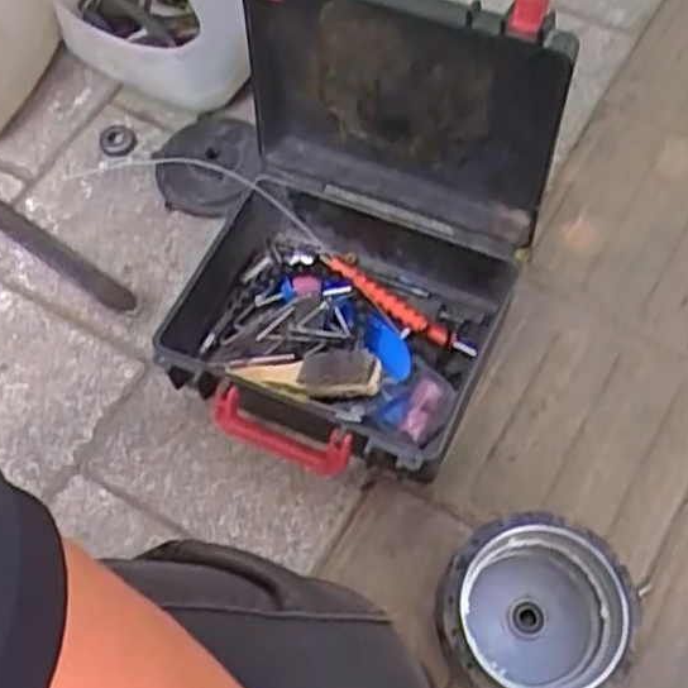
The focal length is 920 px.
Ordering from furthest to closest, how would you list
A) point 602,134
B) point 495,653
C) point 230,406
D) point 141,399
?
1. point 602,134
2. point 141,399
3. point 230,406
4. point 495,653

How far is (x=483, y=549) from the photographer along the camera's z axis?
0.73 meters

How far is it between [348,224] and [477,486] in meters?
0.28

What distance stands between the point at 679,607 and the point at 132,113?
0.81 metres

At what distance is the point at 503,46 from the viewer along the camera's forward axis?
0.69 m

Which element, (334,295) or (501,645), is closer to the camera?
(501,645)

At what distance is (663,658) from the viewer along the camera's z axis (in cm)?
74.3

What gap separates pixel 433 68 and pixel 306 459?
345 mm

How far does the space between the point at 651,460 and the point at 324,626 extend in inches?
22.70

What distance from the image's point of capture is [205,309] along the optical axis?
885 millimetres

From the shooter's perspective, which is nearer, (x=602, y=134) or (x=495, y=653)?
(x=495, y=653)

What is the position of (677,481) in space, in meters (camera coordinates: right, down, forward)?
(0.297, 0.122, 0.813)

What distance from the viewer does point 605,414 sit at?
844mm

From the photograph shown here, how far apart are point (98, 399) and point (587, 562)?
0.48 metres

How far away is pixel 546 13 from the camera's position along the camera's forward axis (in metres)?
0.65

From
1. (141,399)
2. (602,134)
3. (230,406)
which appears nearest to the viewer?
(230,406)

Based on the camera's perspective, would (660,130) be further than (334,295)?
Yes

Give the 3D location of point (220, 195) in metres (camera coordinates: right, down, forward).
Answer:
(-0.130, -0.157, 0.973)

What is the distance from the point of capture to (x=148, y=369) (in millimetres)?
902

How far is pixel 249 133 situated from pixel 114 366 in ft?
0.98

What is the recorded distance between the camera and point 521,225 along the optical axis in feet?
2.71

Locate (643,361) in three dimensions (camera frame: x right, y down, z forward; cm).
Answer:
(28.2, 1.6, 86.3)

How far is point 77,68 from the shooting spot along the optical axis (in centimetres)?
110.2
